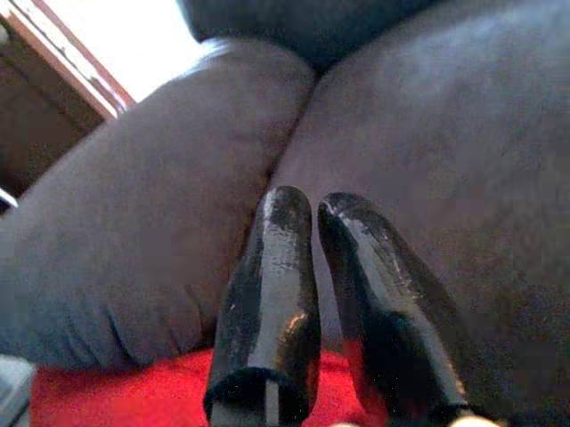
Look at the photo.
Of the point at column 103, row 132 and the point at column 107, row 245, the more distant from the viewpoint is the point at column 103, row 132.
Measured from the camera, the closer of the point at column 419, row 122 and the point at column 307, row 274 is the point at column 307, row 274.
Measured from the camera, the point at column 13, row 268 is 9.8 inches away.
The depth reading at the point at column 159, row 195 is 11.7 inches.
